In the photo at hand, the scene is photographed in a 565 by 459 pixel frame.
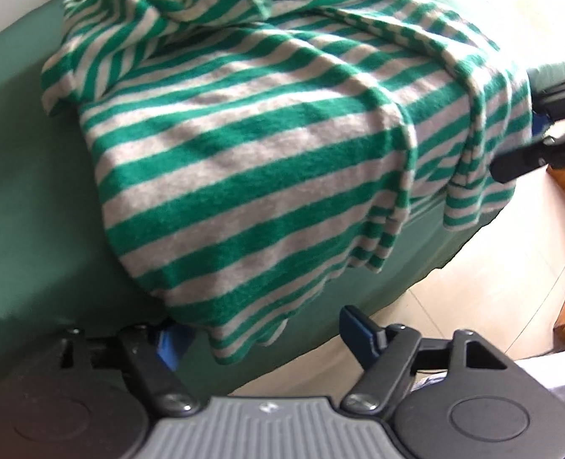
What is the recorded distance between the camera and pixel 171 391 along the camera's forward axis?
0.063 meters

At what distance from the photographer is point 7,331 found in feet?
0.302

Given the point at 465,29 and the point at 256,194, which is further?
the point at 465,29

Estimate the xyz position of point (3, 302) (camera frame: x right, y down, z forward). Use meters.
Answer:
(-0.117, 0.030, 0.092)

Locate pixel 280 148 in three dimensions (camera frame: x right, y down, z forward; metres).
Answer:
(-0.001, -0.032, 0.121)

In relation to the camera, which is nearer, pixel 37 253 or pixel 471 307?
pixel 37 253

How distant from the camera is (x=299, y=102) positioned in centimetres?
12.9

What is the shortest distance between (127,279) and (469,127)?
194mm

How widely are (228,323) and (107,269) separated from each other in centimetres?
5.7

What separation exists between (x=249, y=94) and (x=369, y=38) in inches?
4.01

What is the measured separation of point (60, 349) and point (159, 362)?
34 millimetres

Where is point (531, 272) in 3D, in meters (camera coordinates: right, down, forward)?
(1.003, 0.160, 0.971)

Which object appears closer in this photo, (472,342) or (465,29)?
(472,342)

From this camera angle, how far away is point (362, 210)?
0.153m

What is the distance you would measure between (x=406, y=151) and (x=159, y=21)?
14.5 centimetres

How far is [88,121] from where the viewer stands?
0.130 meters

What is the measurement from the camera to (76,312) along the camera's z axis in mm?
109

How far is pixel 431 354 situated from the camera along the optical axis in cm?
8.9

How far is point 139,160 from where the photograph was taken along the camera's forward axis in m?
0.114

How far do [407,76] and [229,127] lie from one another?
9.8 cm

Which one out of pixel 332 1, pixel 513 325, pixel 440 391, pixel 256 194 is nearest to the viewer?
pixel 440 391

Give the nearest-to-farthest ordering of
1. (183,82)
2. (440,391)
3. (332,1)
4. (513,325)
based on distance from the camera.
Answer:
(440,391) < (183,82) < (332,1) < (513,325)

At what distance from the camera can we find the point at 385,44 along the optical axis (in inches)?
6.63
